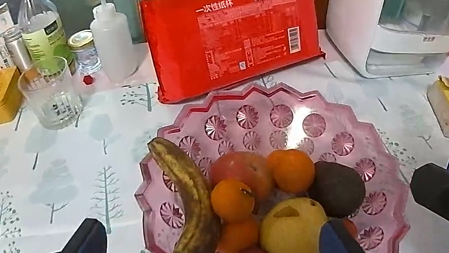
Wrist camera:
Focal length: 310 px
(1) Does the orange at pixel column 231, row 196 have a width smaller than 90 mm?
(A) No
(B) Yes
Solution: B
(2) Using the wrist camera's axes, express the position of the orange at pixel column 231, row 196 relative to the red apple at pixel column 250, row 169 as left/right, up/down and forward/back distances.
(A) 23 mm to the right, 19 mm down and 46 mm back
(B) 23 mm to the left, 19 mm down and 46 mm back
Solution: B
